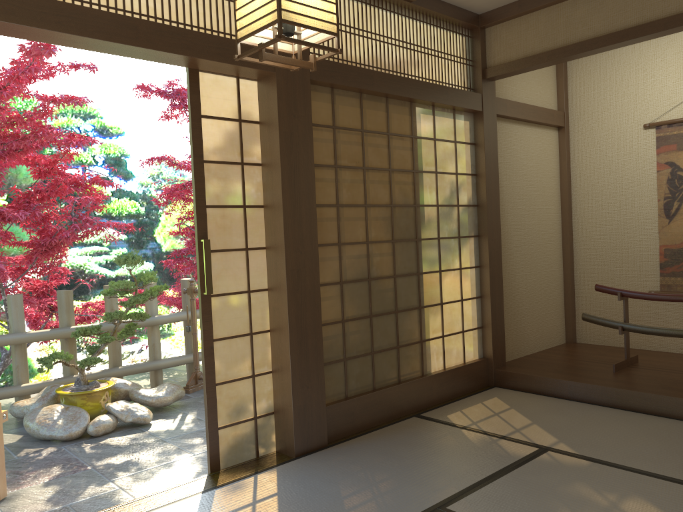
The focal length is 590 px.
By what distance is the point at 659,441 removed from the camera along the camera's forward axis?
3.41m

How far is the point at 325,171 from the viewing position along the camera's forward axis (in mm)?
3737

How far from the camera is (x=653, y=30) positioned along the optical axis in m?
3.81

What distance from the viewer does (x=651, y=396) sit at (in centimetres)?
393

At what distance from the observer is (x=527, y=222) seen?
210 inches

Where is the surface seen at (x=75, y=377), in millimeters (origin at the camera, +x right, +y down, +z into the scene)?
(-2337, 1065, 5201)

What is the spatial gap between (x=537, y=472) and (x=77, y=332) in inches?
141

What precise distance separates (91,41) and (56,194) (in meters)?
3.81

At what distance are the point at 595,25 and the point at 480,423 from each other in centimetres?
285

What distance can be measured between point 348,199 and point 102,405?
8.60 ft

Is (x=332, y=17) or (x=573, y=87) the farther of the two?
(x=573, y=87)

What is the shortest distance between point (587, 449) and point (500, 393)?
124 cm

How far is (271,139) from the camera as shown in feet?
11.3

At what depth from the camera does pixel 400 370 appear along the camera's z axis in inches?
165

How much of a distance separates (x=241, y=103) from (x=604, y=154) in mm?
3629

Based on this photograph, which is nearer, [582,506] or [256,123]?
[582,506]

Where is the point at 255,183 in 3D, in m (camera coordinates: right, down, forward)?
(-0.51, -0.43, 3.52)

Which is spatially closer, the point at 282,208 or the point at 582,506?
the point at 582,506

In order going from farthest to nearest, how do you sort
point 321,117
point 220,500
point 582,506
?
point 321,117
point 220,500
point 582,506

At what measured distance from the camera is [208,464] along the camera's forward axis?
329 centimetres

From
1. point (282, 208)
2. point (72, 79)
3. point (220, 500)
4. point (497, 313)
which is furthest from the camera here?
point (72, 79)

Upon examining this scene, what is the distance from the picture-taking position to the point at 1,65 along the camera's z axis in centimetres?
815

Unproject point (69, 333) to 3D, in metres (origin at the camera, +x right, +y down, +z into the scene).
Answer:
(-2.37, 0.68, 5.15)
